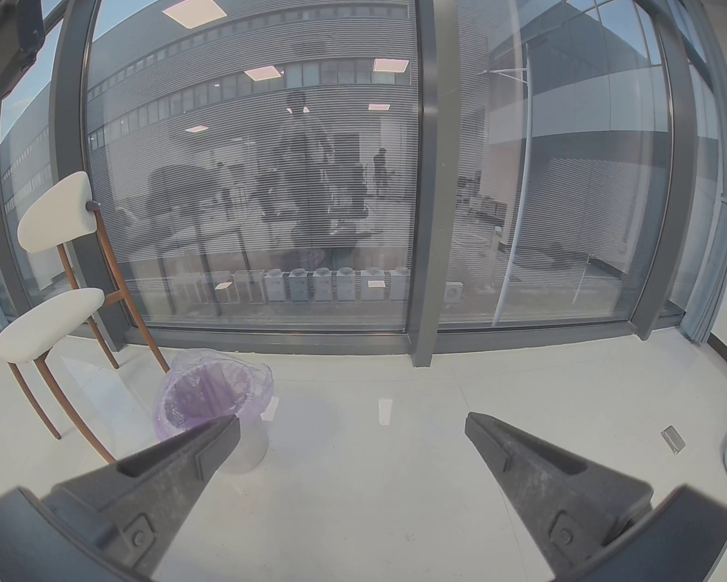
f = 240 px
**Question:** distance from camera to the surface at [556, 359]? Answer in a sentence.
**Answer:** The surface at [556, 359] appears at a camera distance of 0.814 m.

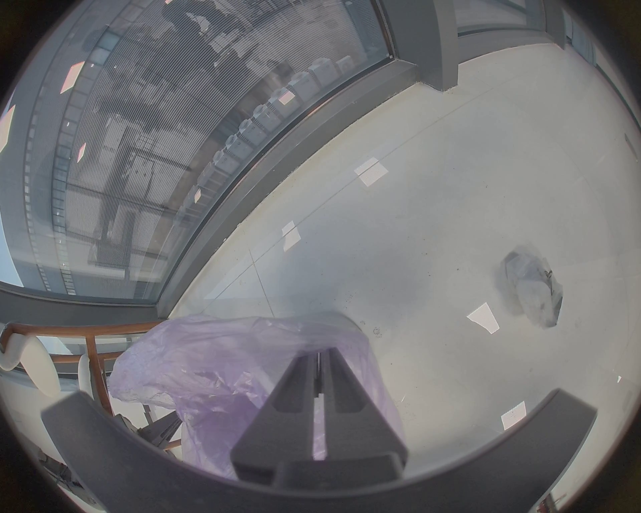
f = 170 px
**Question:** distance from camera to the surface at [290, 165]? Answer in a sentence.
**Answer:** The surface at [290, 165] appears at a camera distance of 0.389 m.

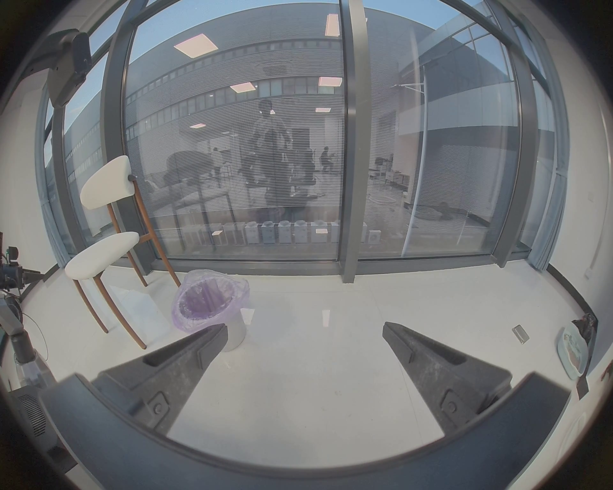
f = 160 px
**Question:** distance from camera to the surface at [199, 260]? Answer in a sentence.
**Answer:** The surface at [199, 260] appears at a camera distance of 1.000 m.

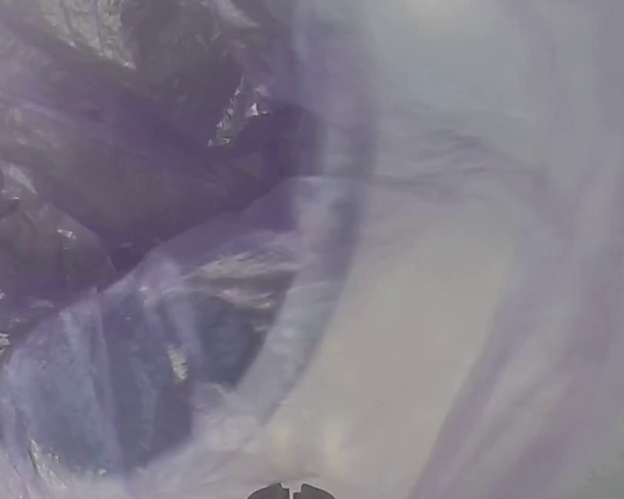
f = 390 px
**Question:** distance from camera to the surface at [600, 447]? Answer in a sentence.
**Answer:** The surface at [600, 447] appears at a camera distance of 0.236 m.

